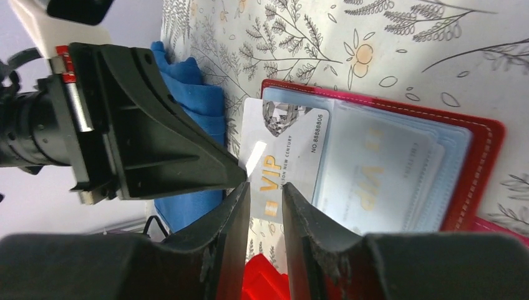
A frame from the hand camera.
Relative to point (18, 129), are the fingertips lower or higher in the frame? The fingertips are lower in the frame.
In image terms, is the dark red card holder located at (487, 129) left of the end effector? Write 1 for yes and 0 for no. 0
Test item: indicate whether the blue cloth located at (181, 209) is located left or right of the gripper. Easy: left.
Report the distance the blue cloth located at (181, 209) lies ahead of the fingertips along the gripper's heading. That'd be 96 millimetres.
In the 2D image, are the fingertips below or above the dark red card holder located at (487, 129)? In the 2D image, the fingertips are below the dark red card holder located at (487, 129).
